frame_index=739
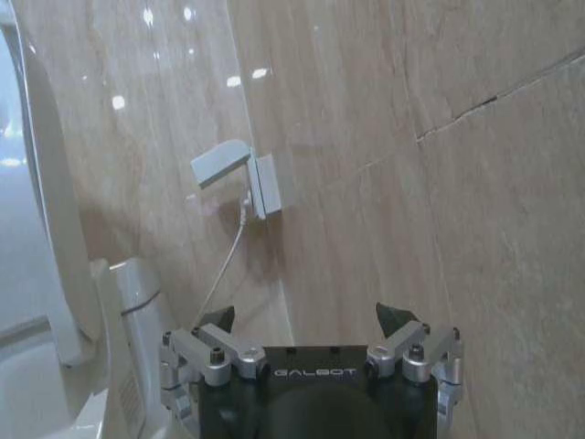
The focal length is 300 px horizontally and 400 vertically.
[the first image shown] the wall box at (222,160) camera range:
56.2 cm
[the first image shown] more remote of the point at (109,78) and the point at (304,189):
The point at (109,78)
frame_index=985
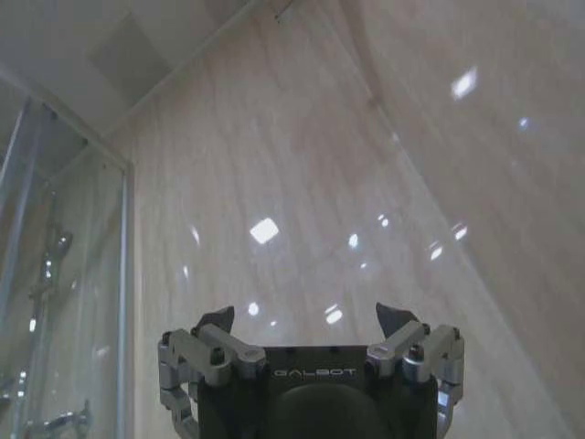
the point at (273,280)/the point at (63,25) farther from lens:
The point at (63,25)
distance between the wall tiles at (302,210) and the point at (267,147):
28.3 cm
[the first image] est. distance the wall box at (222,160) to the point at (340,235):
28.5 cm
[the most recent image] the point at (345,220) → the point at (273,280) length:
26.0 cm
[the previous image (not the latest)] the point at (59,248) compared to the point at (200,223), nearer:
The point at (59,248)
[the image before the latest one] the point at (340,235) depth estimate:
37.7 cm
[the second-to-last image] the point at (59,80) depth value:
61.8 cm
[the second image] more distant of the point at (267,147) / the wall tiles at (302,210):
The point at (267,147)
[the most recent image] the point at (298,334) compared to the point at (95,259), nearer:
The point at (298,334)
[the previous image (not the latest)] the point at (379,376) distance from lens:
12.2 cm
